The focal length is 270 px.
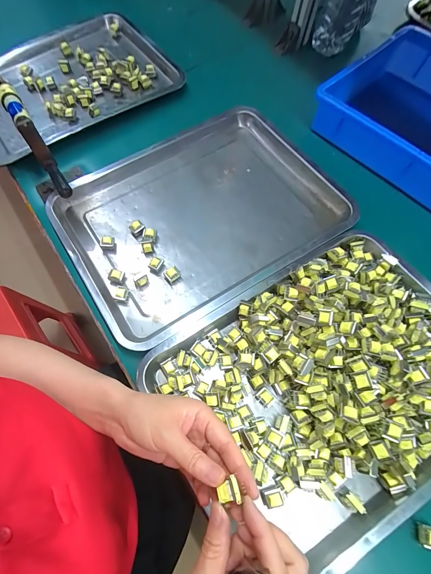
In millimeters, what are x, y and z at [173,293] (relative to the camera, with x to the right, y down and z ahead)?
(-62, 13, 382)

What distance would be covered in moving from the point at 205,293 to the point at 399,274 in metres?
0.258

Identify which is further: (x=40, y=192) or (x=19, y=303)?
(x=19, y=303)

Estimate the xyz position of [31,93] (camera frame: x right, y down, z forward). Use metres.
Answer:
(-0.360, -0.367, 0.530)

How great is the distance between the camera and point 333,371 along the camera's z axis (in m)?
0.310

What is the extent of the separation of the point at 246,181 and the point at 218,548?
0.466 metres

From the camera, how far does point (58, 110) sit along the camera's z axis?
19.65 inches

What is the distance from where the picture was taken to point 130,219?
42.6cm

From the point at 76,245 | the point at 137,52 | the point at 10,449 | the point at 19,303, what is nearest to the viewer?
the point at 10,449

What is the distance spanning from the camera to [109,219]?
0.421 metres

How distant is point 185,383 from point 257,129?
0.448 m

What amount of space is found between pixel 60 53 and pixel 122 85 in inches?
6.42

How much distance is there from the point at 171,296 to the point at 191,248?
0.274 feet

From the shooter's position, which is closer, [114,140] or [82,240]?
[82,240]

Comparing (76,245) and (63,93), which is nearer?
(76,245)

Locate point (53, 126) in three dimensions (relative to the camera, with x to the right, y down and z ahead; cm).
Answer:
(-29.7, -28.5, 49.4)

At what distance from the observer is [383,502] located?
285mm

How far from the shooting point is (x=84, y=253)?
38.8 cm

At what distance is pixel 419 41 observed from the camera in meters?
0.541

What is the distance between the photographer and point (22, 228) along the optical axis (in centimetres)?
154.1

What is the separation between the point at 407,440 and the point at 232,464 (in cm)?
19.2

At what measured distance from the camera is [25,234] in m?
1.557

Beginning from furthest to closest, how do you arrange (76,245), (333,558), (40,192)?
(40,192) → (76,245) → (333,558)
